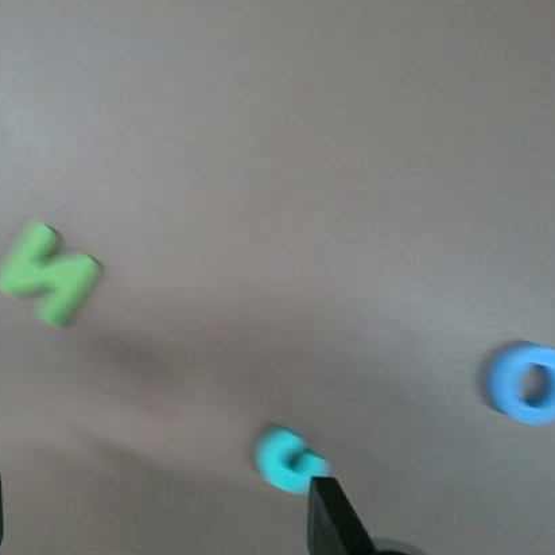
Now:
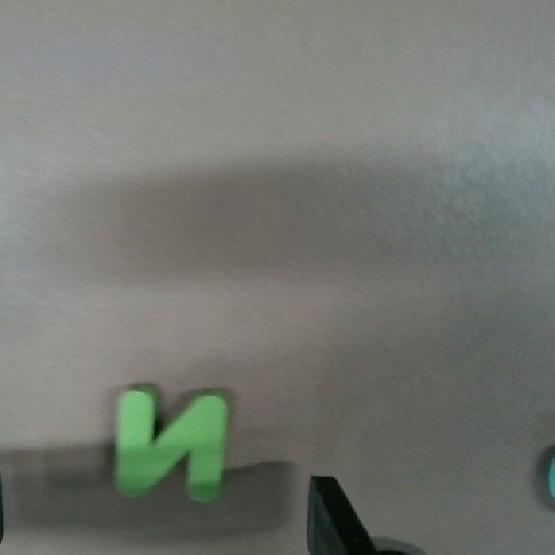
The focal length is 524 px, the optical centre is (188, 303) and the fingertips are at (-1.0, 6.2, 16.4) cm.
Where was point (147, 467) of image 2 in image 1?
[20, 277]
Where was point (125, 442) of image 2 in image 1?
[16, 251]
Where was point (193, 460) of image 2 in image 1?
[57, 294]
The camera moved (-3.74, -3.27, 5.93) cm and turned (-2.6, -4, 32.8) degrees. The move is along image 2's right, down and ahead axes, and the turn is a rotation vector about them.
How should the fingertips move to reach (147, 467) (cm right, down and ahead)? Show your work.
Same point in image 1: (20, 277)
Lens distortion: small
Corrected for the turn = (20, 277) rotated by (2.6, 4, -32.8) degrees = (64, 338)
Parallax in y = 338 - 467 = -129 px
Pixels from centre = 338 - 303 = 35 px
Depth = (focal length * move down - pixels from centre * move ahead) / parallax = (524 * (-3.27) - 35 * 5.93) / (-129) = (-1713.48 - 207.55) / (-129) = -1921.03 / (-129) = 14.9 cm
Right of the camera = (x - centre x) * depth / focal length = (147 - 188) * 14.9 / 524 = -1.2 cm
Down from the camera = (y - centre y) * depth / focal length = (467 - 303) * 14.9 / 524 = 4.7 cm
Offset = (right, down, depth) - fingertips = (-1.2, 4.7, 14.9) - (-1.0, 6.2, 16.4) = (-0.2, -1.5, -1.5) cm
Between the fingers? maybe
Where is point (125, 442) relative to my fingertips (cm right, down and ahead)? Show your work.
Same point in image 1: (16, 251)
Lens distortion: small
Corrected for the turn = (16, 251) rotated by (2.6, 4, -32.8) degrees = (46, 319)
Parallax in y = 319 - 442 = -123 px
Pixels from centre = 319 - 303 = 16 px
Depth = (focal length * move down - pixels from centre * move ahead) / parallax = (524 * (-3.27) - 16 * 5.93) / (-123) = (-1713.48 - 94.88) / (-123) = -1808.36 / (-123) = 14.7 cm
Right of the camera = (x - centre x) * depth / focal length = (125 - 188) * 14.7 / 524 = -1.8 cm
Down from the camera = (y - centre y) * depth / focal length = (442 - 303) * 14.7 / 524 = 3.9 cm
Offset = (right, down, depth) - fingertips = (-1.8, 3.9, 14.7) - (-1.0, 6.2, 16.4) = (-0.8, -2.3, -1.7) cm
Between the fingers? no
